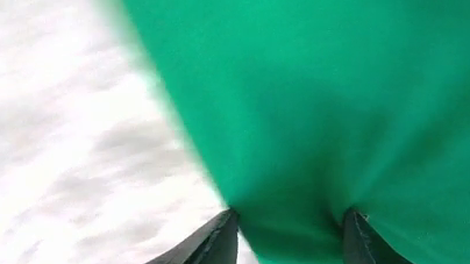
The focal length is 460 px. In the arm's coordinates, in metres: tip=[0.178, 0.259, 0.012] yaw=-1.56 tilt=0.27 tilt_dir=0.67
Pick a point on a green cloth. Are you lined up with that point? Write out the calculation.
Green cloth: pixel (433, 59)
Spot straight below the gripper: (288, 220)
Error right in the image ≈ 0.037 m
Error up in the image ≈ 0.059 m
Image right, in the arm's axes = (cos(yaw), sin(yaw)) = (cos(-1.56), sin(-1.56)) = (0.011, -1.000)
Image up, in the arm's axes = (-sin(yaw), cos(yaw)) = (1.000, 0.011)
Move = error right × image right + error up × image up = 0.037 × (0.011, -1.000) + 0.059 × (1.000, 0.011) = (0.059, -0.036) m
Target = tip + move = (0.178, 0.259) + (0.059, -0.036) = (0.237, 0.223) m
Length of the move = √(0.059² + (-0.036)²) = 0.069 m
Lined up (within 0.02 m)? 0.069 ≥ 0.02, so no
